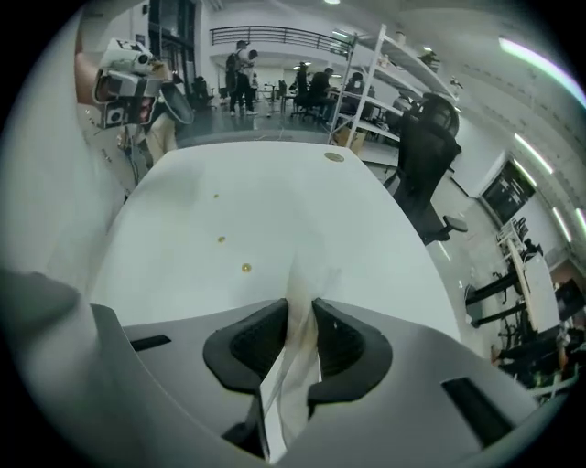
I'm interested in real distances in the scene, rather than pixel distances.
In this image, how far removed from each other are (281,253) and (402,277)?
17.8 cm

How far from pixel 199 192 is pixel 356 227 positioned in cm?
28.0

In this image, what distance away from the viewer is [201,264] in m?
0.145

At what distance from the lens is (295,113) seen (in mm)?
2491

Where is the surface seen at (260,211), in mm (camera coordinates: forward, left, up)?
(205, 59, 32)

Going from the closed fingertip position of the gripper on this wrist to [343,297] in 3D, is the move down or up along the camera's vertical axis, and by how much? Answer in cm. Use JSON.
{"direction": "down", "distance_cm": 2.3}

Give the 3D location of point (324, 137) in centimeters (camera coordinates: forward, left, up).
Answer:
(212.2, -43.6, 165.8)

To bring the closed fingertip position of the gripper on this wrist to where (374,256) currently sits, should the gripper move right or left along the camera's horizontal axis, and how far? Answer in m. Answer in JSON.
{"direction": "right", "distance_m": 0.115}

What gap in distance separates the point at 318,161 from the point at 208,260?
1.043ft

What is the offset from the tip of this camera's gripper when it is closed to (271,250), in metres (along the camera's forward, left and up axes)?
(0.064, 0.028, 0.030)

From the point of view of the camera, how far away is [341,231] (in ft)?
0.668

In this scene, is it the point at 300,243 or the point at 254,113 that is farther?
the point at 254,113

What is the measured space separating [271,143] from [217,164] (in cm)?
17.6

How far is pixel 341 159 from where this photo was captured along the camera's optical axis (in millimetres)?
352

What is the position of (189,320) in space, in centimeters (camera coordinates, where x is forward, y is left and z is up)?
(11.1, 11.9, -9.5)

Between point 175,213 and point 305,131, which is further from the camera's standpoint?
point 305,131

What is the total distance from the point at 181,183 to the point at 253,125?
8.211ft

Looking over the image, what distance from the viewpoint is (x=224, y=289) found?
0.135m

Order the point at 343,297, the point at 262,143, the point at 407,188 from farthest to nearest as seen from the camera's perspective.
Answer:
the point at 407,188, the point at 262,143, the point at 343,297

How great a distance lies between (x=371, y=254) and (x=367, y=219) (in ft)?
0.226

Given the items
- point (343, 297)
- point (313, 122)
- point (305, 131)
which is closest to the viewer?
point (343, 297)

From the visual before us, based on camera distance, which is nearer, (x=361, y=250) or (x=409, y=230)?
(x=361, y=250)

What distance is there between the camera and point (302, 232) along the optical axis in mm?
193

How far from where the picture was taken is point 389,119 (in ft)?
6.615

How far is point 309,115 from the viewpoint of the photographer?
2528 mm

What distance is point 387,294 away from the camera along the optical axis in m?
0.154

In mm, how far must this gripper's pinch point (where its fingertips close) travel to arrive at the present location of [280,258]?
66
